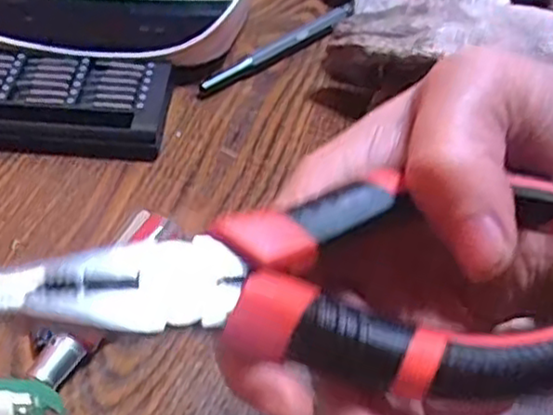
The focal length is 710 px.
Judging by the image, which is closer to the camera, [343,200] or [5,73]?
[343,200]

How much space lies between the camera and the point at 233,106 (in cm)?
38.5

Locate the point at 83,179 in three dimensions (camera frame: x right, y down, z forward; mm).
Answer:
(-93, -14, 338)

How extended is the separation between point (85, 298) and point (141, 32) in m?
0.260

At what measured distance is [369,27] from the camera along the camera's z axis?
0.385m

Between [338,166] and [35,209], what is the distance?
19.4 cm

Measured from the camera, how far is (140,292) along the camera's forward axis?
14.2 cm

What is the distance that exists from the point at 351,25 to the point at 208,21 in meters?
0.078

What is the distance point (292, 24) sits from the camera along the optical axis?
43.6 cm

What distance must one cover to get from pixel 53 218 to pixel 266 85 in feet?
0.480

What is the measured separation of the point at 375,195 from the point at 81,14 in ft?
0.869

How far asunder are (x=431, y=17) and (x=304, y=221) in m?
0.252

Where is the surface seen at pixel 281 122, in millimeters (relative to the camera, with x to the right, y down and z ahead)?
(2, -45, 379)

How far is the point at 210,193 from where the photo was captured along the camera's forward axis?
339mm

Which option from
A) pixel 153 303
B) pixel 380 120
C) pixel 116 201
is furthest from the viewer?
pixel 116 201

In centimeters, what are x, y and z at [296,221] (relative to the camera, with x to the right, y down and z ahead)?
(0.4, 0.3, 15.5)

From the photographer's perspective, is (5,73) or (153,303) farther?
(5,73)

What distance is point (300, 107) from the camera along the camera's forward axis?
0.386m

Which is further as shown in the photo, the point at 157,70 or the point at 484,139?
the point at 157,70

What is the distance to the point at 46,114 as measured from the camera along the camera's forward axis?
1.140ft

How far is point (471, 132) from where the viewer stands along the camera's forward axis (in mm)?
157

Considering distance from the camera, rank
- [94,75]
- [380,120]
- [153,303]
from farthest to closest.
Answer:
[94,75]
[380,120]
[153,303]

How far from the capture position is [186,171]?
0.347 meters
